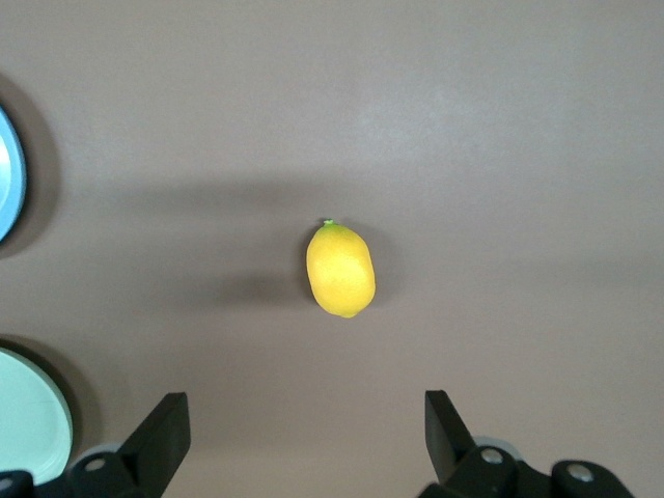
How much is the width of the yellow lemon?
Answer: I'd estimate 59 mm.
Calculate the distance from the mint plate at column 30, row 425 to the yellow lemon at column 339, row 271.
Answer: Roughly 393 mm.
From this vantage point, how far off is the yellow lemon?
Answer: The depth is 344 mm.
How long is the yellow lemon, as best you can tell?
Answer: I'd put the yellow lemon at 92 mm.
